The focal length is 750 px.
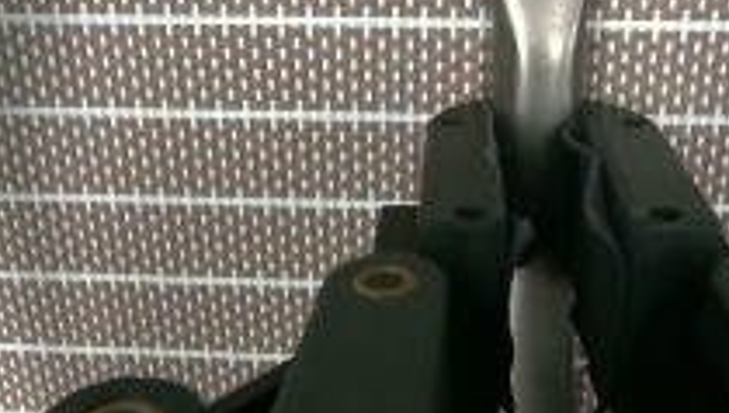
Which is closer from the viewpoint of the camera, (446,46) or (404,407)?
(404,407)

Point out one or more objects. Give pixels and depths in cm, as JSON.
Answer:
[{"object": "mat", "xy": [98, 43], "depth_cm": 11.2}]

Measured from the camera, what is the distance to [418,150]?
0.360 feet

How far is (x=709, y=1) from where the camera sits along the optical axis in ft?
0.312

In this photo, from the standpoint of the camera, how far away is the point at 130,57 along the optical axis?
0.367 ft

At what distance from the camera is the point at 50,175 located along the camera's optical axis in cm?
12.1

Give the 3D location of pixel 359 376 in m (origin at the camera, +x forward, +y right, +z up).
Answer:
(0.064, 0.000, -0.014)

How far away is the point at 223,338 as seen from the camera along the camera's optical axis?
12.7 centimetres

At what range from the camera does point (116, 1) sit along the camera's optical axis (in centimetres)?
10.9

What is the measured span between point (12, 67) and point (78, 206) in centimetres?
2.2

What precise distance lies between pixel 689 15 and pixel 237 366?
0.089 metres

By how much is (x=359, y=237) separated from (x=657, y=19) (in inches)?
2.13

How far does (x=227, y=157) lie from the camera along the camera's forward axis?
4.53 inches

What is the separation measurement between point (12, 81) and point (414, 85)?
0.191ft

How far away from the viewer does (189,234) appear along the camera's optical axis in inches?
4.77

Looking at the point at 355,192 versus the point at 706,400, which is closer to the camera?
the point at 706,400

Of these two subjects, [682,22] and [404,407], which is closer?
[404,407]

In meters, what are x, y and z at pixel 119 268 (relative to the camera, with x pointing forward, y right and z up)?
(0.125, -0.038, -0.010)
